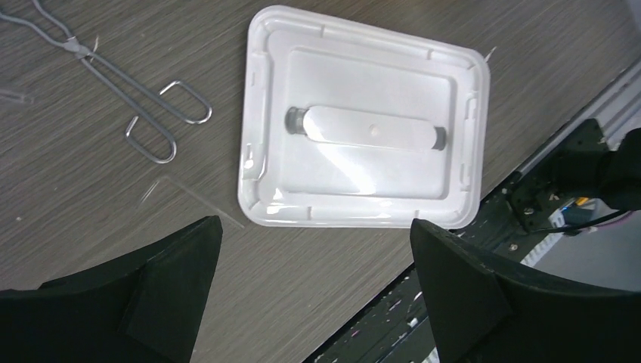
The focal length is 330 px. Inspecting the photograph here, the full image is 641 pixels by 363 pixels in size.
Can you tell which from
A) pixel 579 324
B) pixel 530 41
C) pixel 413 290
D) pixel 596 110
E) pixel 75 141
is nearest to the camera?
pixel 579 324

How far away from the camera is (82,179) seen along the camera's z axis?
0.289 metres

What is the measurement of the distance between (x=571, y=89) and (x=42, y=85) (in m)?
0.642

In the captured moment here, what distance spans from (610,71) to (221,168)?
23.44 inches

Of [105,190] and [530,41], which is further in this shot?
[530,41]

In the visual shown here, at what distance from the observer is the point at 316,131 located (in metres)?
0.351

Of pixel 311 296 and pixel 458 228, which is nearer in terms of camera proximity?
pixel 311 296

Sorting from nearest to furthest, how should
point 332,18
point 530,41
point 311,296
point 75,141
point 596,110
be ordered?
point 75,141 < point 332,18 < point 311,296 < point 530,41 < point 596,110

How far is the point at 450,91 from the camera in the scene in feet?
1.331

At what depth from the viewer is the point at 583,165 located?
41.8 centimetres

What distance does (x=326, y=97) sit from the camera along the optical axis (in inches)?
13.96

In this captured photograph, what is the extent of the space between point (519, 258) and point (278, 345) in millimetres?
347

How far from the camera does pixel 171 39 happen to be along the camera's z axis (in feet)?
1.004

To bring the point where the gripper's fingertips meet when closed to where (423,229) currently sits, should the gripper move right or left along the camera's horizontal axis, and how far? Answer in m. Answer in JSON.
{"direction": "right", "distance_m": 0.044}

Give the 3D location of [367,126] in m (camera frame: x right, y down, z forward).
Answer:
(0.054, -0.063, 0.371)

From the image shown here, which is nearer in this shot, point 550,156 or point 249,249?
point 249,249

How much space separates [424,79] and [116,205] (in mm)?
358

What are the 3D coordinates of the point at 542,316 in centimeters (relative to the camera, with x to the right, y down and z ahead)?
(4.2, 2.5, 6.1)

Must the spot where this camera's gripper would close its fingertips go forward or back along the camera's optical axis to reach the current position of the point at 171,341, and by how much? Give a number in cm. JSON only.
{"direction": "back", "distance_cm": 4.9}

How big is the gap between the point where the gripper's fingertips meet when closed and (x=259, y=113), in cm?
20.8

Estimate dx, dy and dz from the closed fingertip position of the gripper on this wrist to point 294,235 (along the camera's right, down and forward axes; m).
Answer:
(-0.025, 0.039, 0.205)

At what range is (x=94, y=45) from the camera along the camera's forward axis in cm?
28.7

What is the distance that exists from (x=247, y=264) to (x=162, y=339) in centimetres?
25.1

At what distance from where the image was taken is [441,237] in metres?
0.112

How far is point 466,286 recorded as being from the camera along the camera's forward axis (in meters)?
0.093

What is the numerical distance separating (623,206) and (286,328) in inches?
15.99

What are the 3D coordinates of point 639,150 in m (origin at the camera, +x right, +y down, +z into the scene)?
(0.350, -0.035, 0.354)
